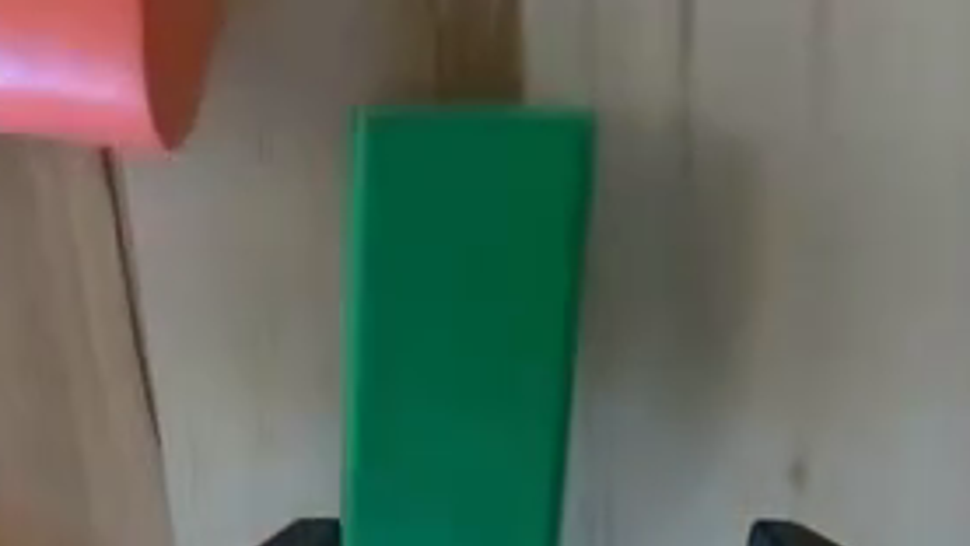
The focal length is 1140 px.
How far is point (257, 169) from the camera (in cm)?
12.1
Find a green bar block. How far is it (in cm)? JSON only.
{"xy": [470, 190], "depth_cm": 10.4}
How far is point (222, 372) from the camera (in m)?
0.128
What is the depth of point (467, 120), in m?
0.103
